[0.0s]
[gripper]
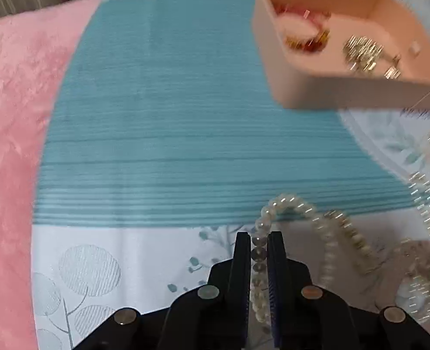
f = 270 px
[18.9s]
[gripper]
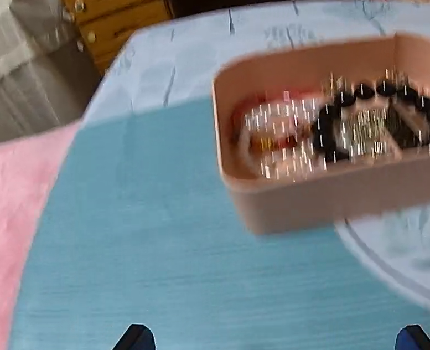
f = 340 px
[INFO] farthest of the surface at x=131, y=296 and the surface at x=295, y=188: the surface at x=131, y=296
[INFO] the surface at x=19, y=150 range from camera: 60.8 cm
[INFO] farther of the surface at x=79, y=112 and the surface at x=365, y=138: the surface at x=79, y=112
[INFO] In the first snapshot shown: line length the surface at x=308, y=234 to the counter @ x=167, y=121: 12.2 cm
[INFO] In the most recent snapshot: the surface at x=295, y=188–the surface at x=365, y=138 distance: 8.3 cm
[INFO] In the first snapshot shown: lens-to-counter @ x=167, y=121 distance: 18.4 cm
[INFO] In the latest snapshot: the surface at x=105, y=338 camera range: 17.4 cm
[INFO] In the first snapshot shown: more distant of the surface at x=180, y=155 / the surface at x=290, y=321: the surface at x=180, y=155
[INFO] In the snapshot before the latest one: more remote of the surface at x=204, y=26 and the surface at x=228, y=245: the surface at x=204, y=26
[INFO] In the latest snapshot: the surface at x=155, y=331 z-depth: 16.9 cm
